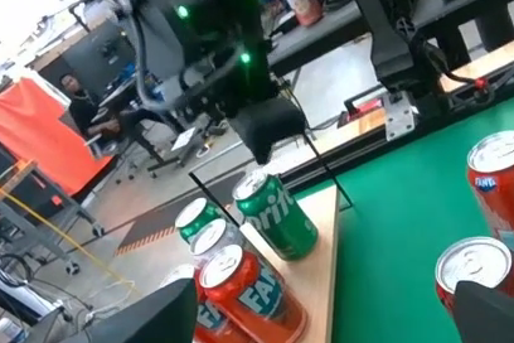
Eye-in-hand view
camera-relative depth of the red can at pixel (508, 172) versus the green Sprite can at pixel (267, 204): closer or farther?
Answer: Closer.
which way must the red can at pixel (508, 172) travel sideways to end up centred in the photo?
Answer: Left.
Look at the green Sprite can at pixel (267, 204): is the red can at pixel (508, 172) to its left or its right in the photo?
Answer: Right.
